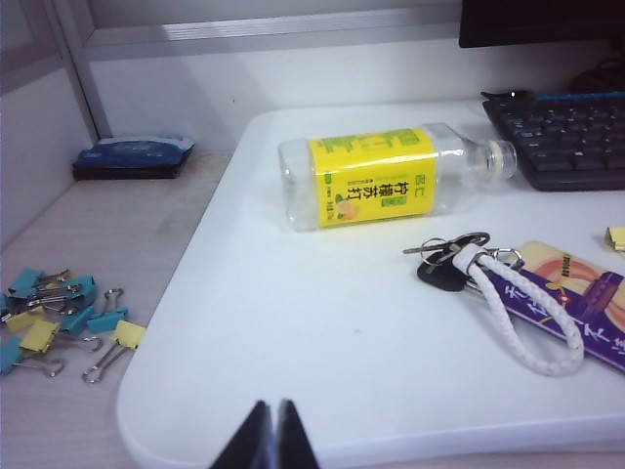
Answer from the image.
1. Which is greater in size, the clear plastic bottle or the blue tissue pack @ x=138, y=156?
clear plastic bottle
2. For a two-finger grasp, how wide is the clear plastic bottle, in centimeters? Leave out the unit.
6.2
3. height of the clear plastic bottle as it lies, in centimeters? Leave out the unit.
5.9
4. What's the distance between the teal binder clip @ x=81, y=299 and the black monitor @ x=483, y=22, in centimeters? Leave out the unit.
44.0
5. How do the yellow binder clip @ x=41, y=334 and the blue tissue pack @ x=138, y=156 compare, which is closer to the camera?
yellow binder clip
